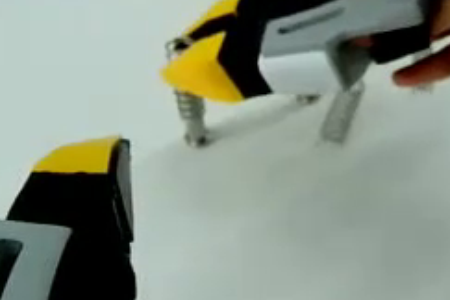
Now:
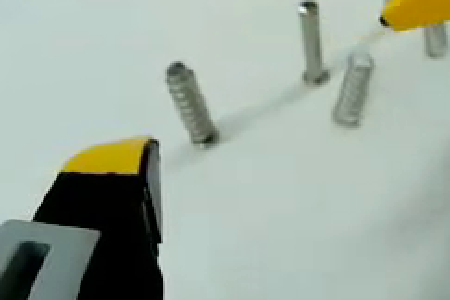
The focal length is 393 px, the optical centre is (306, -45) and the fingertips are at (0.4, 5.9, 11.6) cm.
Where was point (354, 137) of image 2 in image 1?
[341, 156]
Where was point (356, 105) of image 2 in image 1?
[343, 125]
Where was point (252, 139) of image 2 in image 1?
[243, 147]
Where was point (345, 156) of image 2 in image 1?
[332, 173]
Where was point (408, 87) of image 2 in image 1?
[394, 114]
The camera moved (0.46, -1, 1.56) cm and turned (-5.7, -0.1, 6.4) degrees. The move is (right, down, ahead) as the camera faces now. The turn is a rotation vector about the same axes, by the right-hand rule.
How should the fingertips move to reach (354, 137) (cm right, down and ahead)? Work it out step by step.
In image 1: (341, 156)
Lens distortion: too large to triangulate
Depth by eye: about 20.2 cm
Right of the camera: about 2.7 cm
Down from the camera: about 10.2 cm
Offset = (right, down, depth) - fingertips = (2.7, 10.2, 20.2) - (0.4, 5.9, 11.6) = (2.3, 4.3, 8.6) cm
Between the fingers? no
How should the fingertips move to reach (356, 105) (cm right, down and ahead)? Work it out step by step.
In image 1: (343, 125)
Lens distortion: too large to triangulate
Depth by eye: about 21.6 cm
Right of the camera: about 2.9 cm
Down from the camera: about 8.7 cm
Offset = (right, down, depth) - fingertips = (2.9, 8.7, 21.6) - (0.4, 5.9, 11.6) = (2.5, 2.8, 10.0) cm
Between the fingers? no
